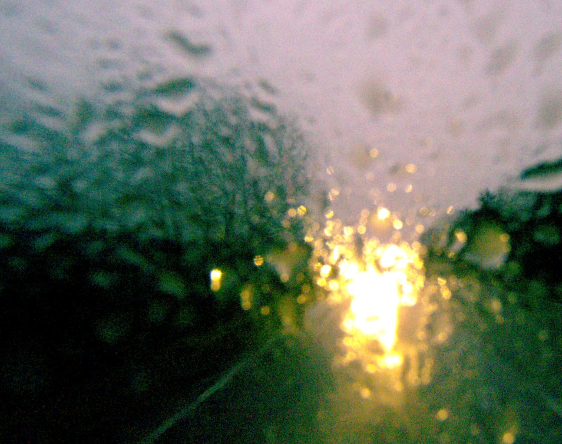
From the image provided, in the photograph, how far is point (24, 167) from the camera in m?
31.2

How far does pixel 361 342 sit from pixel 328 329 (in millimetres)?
1910

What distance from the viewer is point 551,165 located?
22.5 m

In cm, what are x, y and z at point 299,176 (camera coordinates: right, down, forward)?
(191, -395, 3620)

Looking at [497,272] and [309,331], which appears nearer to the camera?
[309,331]

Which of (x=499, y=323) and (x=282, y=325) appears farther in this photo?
(x=282, y=325)

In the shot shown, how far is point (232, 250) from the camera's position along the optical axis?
39.8 meters

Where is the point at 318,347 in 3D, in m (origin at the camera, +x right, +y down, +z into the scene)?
(0.74, 2.45, 7.55)

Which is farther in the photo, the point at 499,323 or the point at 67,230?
the point at 67,230

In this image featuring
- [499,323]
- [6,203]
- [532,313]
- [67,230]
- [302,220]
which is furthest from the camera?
[302,220]

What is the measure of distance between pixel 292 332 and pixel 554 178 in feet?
80.7

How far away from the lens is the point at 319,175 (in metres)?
39.8

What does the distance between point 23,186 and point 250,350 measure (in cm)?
2566

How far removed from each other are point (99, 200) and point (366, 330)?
79.8ft

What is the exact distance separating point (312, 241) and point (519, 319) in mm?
32556

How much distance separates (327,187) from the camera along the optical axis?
139 ft

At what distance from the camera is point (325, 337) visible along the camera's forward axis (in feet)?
27.1

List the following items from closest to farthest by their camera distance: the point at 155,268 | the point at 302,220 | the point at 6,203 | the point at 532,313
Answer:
the point at 532,313 → the point at 6,203 → the point at 155,268 → the point at 302,220

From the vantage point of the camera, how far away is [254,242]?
134 feet

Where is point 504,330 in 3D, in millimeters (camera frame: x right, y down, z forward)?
(4934, 2399, 7754)

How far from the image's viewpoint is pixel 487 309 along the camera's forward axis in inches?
440

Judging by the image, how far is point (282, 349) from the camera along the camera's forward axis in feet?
24.8

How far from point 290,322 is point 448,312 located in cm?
474
